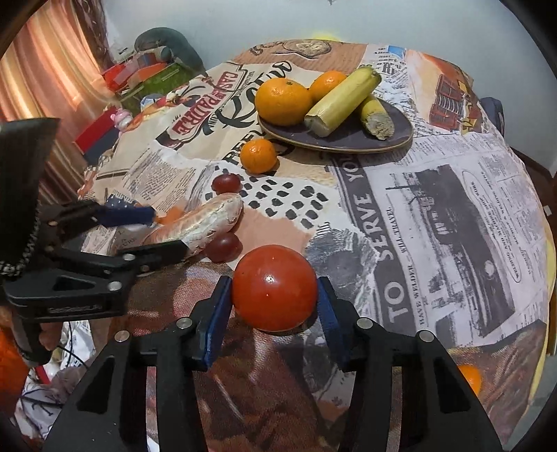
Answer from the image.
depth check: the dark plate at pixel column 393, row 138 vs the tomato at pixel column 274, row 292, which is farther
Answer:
the dark plate
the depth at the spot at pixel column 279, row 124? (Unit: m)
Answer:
0.225 meters
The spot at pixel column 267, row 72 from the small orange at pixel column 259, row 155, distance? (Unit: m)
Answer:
0.313 meters
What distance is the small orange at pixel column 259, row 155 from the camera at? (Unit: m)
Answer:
0.197 meters
